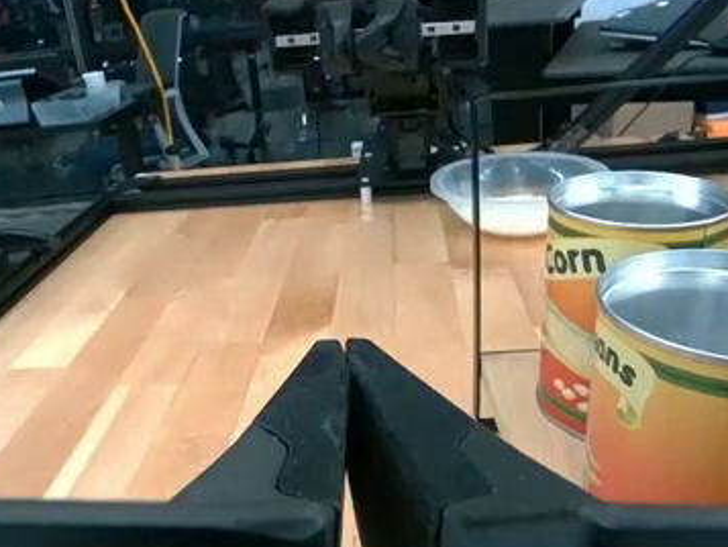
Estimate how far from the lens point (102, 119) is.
196.1cm
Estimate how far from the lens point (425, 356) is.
44.5cm
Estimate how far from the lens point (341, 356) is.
10.0cm
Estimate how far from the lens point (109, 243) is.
68.2cm
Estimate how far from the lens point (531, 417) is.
31.0cm
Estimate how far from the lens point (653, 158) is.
77.0cm
